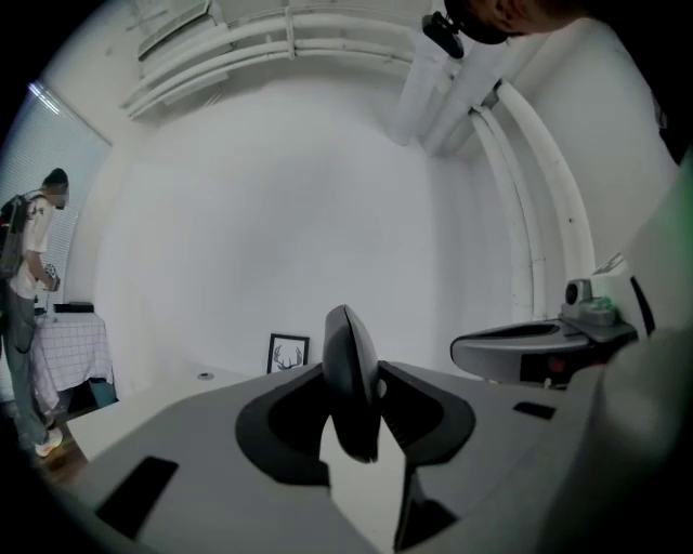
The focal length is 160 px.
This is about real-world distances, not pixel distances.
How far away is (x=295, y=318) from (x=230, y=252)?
40.6 centimetres

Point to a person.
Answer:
(26, 291)

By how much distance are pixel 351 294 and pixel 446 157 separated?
981mm

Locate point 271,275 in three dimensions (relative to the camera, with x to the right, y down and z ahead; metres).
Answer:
(-0.307, -0.013, 0.614)

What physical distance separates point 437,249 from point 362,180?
0.470 metres

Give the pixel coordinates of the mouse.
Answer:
(352,382)

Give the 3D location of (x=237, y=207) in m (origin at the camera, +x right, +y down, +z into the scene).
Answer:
(-0.514, -0.333, 0.637)

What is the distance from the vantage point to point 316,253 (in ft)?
2.085

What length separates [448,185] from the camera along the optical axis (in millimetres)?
723

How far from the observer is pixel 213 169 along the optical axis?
0.656m

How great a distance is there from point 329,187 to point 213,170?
696 mm

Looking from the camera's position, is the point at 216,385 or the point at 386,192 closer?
the point at 216,385

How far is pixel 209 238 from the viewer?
611 millimetres

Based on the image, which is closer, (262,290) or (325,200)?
(262,290)

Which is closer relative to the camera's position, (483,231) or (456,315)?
(456,315)

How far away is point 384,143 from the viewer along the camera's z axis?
0.730 m

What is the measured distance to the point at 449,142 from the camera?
66.6cm

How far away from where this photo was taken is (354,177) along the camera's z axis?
0.688 metres

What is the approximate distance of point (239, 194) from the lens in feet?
2.118
